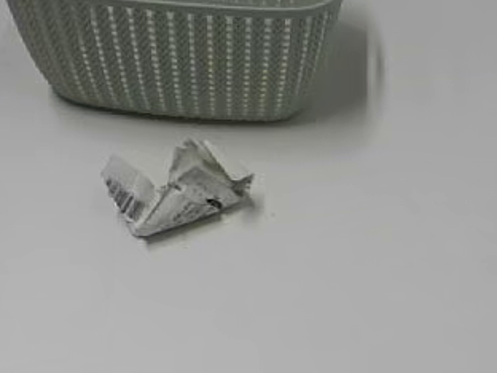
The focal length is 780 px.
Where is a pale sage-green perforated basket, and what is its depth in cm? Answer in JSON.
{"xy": [180, 39], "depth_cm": 44.4}
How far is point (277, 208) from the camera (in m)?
0.46
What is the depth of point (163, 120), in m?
0.51
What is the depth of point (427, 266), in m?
0.44
